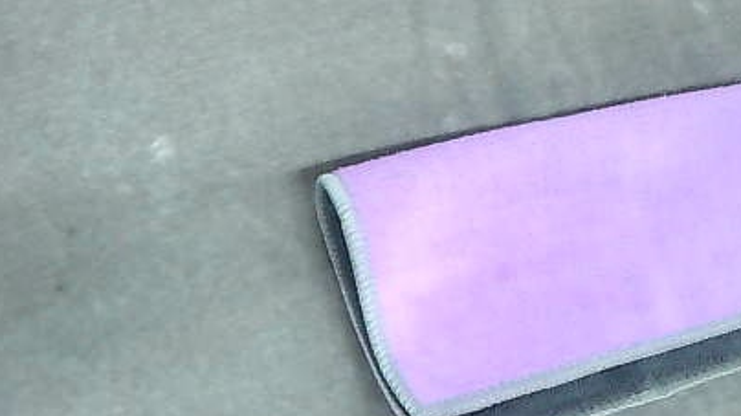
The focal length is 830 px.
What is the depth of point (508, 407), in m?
0.313
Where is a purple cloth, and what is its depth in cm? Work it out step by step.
Pixel: (532, 251)
Edge pixels: (589, 112), (652, 341)
Size in the image = √((652 − 589)² + (341 − 112)²) = 238 px
Physical size ≈ 9.7 cm
Depth = focal length × physical size / size in the image = 830 × 9.7 / 238 = 33.8 cm
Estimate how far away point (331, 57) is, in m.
0.333
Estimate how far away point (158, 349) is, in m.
0.292
